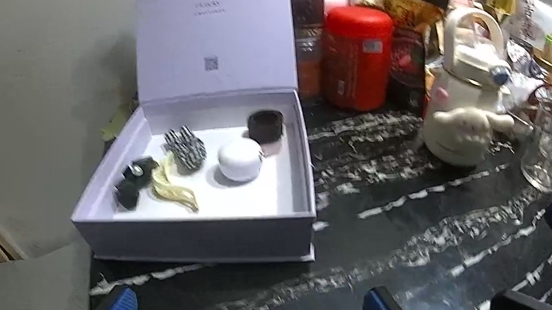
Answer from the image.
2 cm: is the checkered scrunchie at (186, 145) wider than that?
yes
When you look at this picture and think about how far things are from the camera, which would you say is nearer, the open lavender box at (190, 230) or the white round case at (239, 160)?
the open lavender box
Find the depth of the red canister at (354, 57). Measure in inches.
14.7 in
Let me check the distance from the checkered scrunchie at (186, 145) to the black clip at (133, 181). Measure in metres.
0.091 m
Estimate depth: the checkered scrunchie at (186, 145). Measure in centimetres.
37.9 cm
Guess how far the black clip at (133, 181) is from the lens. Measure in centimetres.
31.9 cm
